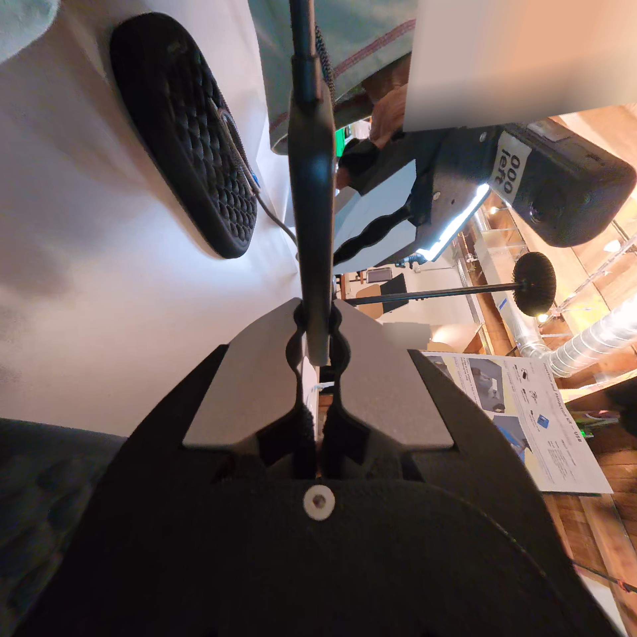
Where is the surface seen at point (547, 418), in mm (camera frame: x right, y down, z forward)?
(500, 219, 584)

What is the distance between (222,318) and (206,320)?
2.9cm

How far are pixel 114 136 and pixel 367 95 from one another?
18.5 centimetres

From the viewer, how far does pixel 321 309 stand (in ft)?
0.336

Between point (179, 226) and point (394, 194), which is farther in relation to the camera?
point (179, 226)

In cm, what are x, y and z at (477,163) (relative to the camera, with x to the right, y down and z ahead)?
(10.8, -10.6, 18.2)

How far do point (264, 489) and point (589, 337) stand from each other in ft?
10.066

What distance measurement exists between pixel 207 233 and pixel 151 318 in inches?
4.14

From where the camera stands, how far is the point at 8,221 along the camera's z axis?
0.368 feet

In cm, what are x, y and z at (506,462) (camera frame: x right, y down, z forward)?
(4.3, 3.3, 6.0)

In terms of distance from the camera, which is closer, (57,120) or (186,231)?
(57,120)

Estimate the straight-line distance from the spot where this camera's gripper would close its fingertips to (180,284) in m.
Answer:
0.135

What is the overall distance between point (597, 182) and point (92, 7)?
289mm

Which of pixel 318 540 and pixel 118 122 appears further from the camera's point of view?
pixel 118 122

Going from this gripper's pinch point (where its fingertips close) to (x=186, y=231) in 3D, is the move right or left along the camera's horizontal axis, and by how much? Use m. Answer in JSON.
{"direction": "left", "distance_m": 0.112}

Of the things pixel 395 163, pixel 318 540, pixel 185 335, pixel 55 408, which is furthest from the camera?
pixel 185 335

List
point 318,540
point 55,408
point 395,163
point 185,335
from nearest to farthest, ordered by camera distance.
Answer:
point 318,540
point 55,408
point 395,163
point 185,335

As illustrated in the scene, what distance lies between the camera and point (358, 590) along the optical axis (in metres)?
0.040

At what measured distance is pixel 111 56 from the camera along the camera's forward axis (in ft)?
0.536

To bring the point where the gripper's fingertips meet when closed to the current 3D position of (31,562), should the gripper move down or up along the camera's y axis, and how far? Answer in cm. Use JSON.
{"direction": "down", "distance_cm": 9.7}

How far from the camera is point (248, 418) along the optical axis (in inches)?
2.75

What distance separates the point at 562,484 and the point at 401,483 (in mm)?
699

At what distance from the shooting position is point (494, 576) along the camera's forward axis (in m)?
0.042

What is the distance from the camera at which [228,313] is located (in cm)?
28.9

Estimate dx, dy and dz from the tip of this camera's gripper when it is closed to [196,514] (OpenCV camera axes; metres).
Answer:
(-0.022, 0.044, -0.096)

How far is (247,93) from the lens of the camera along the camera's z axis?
38.1 centimetres

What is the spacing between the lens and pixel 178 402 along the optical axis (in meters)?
0.074
